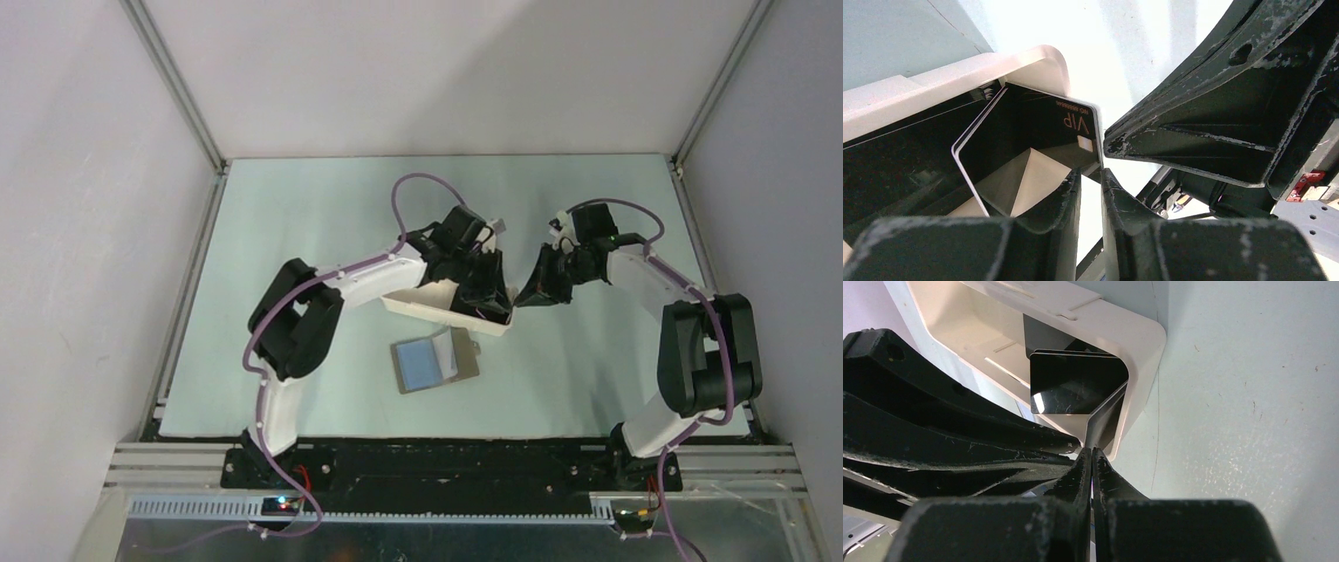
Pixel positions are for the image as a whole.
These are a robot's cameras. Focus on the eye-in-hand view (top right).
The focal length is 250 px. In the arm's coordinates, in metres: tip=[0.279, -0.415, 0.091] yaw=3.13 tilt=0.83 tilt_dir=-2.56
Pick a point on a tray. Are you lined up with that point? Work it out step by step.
Tray: at (960, 76)
Where the gripper would land if lowered vertically: (1071, 161)
Error right in the picture ~ -0.055 m
Error up in the picture ~ 0.061 m
Picture right, in the arm's axes = (cos(yaw), sin(yaw)) = (cos(3.13), sin(3.13)) = (-1.000, 0.012)
Picture up, in the arm's axes = (-sin(yaw), cos(yaw)) = (-0.012, -1.000)
Move = error right * picture right + error up * picture up = -0.055 * (-1.000, 0.012) + 0.061 * (-0.012, -1.000) = (0.054, -0.062) m
New position = tip + move = (0.279, -0.415) + (0.054, -0.062) = (0.333, -0.477) m
Distance to move = sqrt(0.054**2 + (-0.062)**2) = 0.082 m
Lined up (within 0.02 m)? 0.082 >= 0.02, so no
